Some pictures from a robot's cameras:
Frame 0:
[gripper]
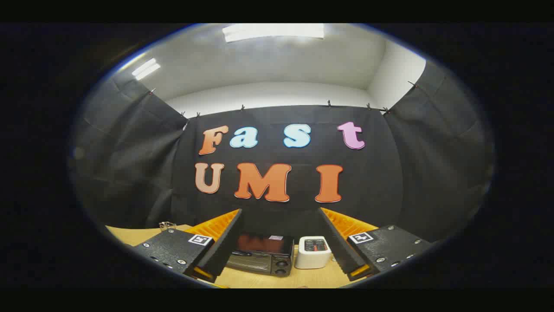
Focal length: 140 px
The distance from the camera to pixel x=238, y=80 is 231.0 centimetres.
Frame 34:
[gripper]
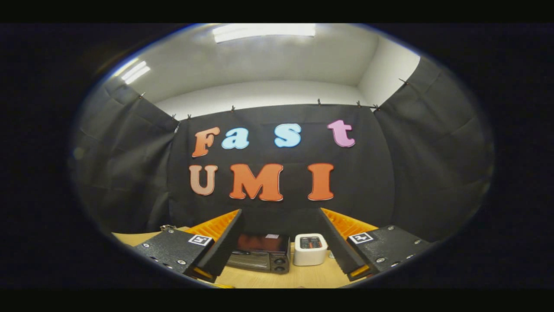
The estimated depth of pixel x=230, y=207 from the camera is 90.3 centimetres.
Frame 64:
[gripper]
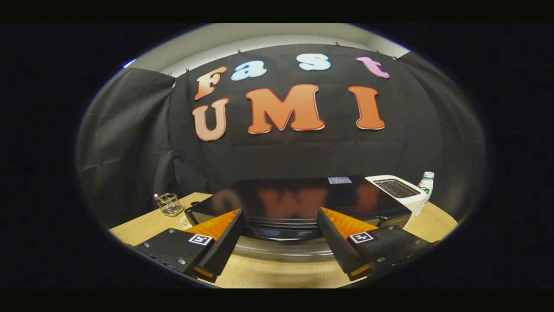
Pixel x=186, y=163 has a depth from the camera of 84.9 centimetres.
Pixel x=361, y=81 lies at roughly 56.7 centimetres from the camera.
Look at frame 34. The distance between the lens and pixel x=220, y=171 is 98.7 centimetres.
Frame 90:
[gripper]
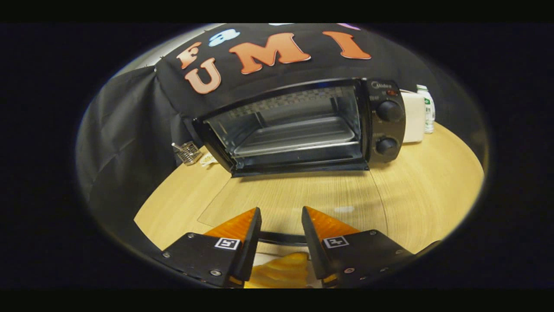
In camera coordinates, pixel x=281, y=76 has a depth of 60.6 centimetres.
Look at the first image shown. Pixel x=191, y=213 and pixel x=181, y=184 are 30.3 centimetres apart.
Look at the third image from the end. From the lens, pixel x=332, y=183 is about 89.5 centimetres away.
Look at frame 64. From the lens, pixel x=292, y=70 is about 63.0 centimetres away.
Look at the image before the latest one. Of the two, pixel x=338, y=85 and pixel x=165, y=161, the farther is pixel x=165, y=161.
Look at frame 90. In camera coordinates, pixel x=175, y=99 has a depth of 75.7 centimetres.
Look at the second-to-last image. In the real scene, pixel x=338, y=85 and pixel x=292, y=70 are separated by 26.4 centimetres, point to point.
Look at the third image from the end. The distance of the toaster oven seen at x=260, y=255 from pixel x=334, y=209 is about 64.4 centimetres.
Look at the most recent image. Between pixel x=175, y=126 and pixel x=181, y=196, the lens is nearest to pixel x=181, y=196.
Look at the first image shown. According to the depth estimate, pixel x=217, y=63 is 176.5 centimetres from the camera.
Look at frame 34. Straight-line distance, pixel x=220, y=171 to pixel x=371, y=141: 121.2 centimetres.
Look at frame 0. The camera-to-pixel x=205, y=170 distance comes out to 101.2 centimetres.
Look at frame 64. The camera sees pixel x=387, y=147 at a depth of 60.2 centimetres.
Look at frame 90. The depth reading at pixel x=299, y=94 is 17.1 centimetres.
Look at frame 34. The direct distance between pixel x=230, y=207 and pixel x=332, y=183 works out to 72.8 centimetres.
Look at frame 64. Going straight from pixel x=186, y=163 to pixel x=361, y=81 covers 126.4 centimetres.
